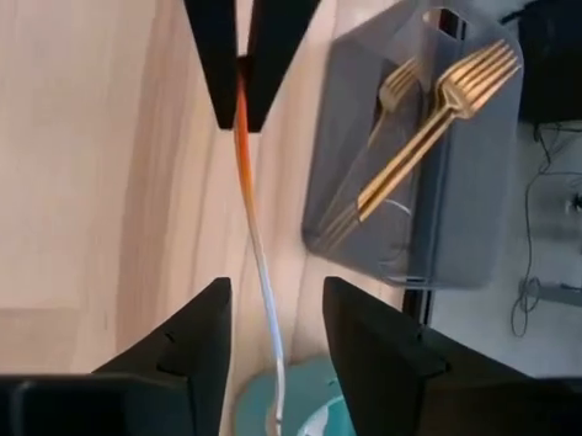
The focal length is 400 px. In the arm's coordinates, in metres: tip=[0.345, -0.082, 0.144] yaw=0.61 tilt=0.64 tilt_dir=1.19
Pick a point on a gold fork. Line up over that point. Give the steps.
Gold fork: pixel (476, 76)
Where the gripper would land: (127, 247)
Offset right in the image ≈ 0.256 m
Offset up in the image ≈ 0.130 m
Image right, in the arm's axes = (cos(yaw), sin(yaw)) = (cos(0.61), sin(0.61)) = (0.820, 0.573)
Image up, in the arm's axes = (-sin(yaw), cos(yaw)) = (-0.573, 0.820)
Move = offset right · image right + offset up · image up = 0.256 · (0.820, 0.573) + 0.130 · (-0.573, 0.820) = (0.135, 0.253) m
Target = tip + move = (0.345, -0.082) + (0.135, 0.253) = (0.480, 0.171) m
Distance to move = √(0.135² + 0.253²) = 0.287 m
Lined up before moving (within 0.02 m)? 0.287 ≥ 0.02, so no
